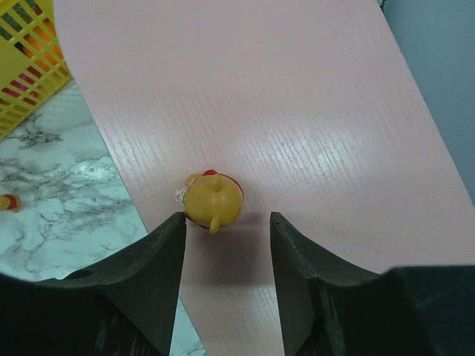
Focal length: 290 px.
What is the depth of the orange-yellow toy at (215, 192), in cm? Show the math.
True size ≈ 2.7 cm
Edges: (196, 221), (226, 176)
Apparent size = sqrt((226 - 196)^2 + (221 - 176)^2) = 54 px
Depth = focal length * true size / apparent size = 290 * 2.7 / 54 = 14.5 cm
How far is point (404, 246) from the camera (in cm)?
16.9
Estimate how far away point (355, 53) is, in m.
0.169
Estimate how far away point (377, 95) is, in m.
0.169
